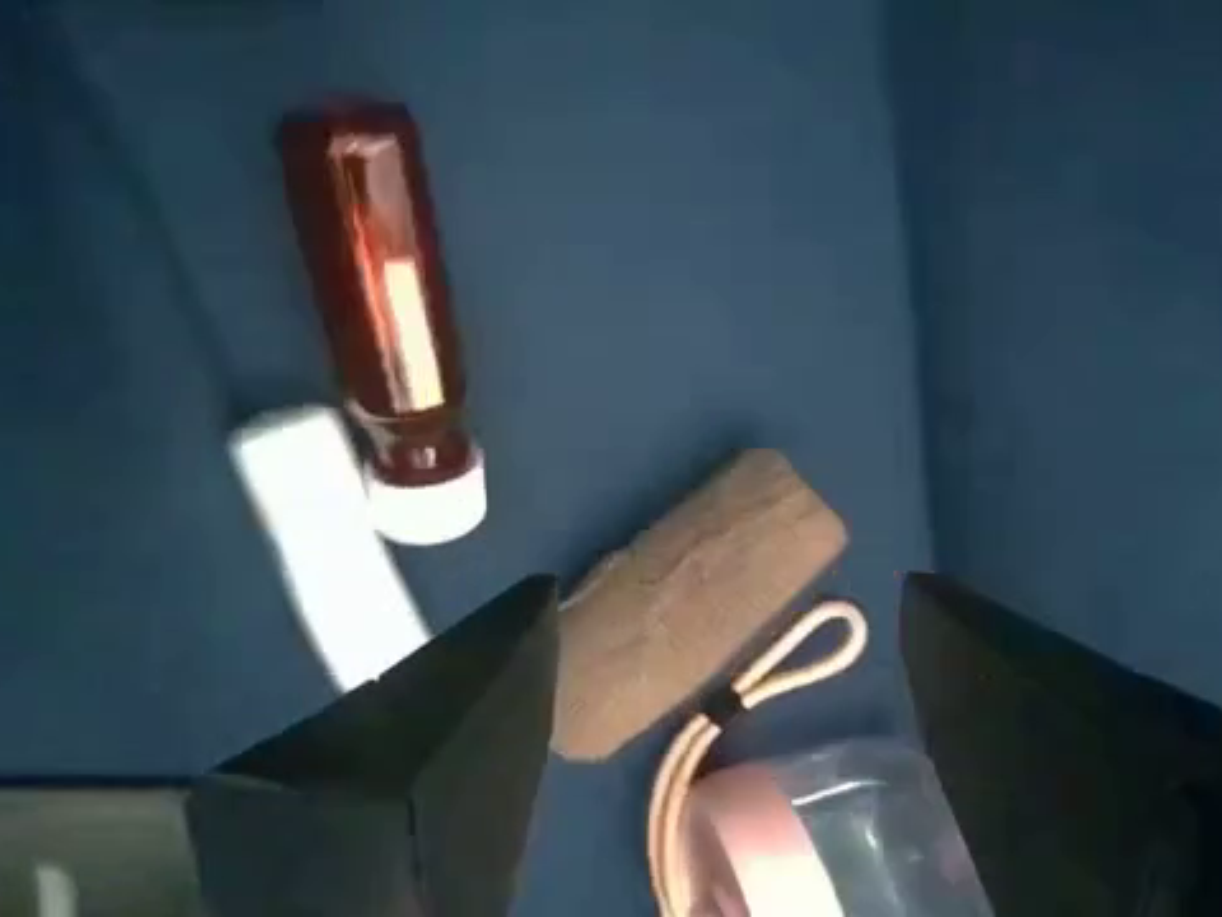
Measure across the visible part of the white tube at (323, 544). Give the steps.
Real size ~ 2.5 cm
Opposite edges: (279, 564), (373, 524)
Size in pixels = sqrt((373 - 279)**2 + (564 - 524)**2) = 102 px
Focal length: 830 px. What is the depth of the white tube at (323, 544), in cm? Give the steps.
Distance = focal length * real size / size in pixels = 830 * 2.5 / 102 = 20.3 cm
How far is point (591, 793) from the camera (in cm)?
29.4
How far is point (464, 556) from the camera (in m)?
0.243
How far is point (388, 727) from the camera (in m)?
0.065
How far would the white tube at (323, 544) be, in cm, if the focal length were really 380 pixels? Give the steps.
Distance = focal length * real size / size in pixels = 380 * 2.5 / 102 = 9.3 cm
